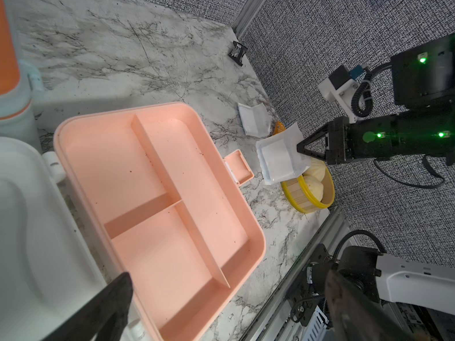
> How far off is the yellow basket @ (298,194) from the hand's fingertips? No need to be exact. Use a full sentence.
Distance from the claw tips to the yellow basket is estimated at 443 mm.
> Horizontal alignment with the peach divided tray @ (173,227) requires moving which way, left or right? Use a full sentence.
The side of the gripper that the peach divided tray is on is the left.
> fingertips to the lid @ (22,274) under 390 mm? Answer yes or no.
yes
> Along the approach direction, how far must the gripper still advance to reach the peach divided tray? No need to be exact. Use a full sentence.
Ignoring sideways offset, the peach divided tray is ahead of the fingertips along the tool axis by 96 mm.
